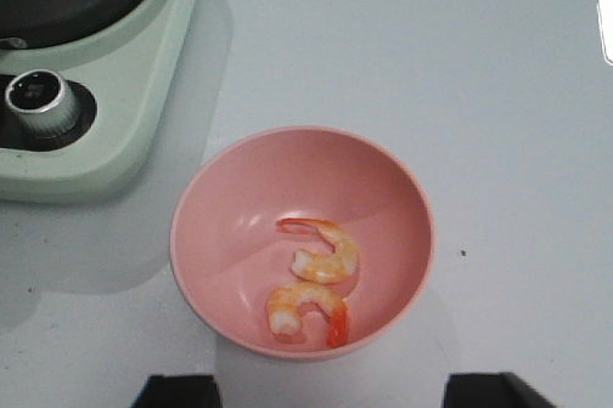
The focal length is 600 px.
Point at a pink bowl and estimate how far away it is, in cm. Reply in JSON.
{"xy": [296, 171], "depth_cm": 35.0}
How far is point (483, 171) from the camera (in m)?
0.394
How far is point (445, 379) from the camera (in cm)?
33.1
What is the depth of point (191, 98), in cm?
42.1
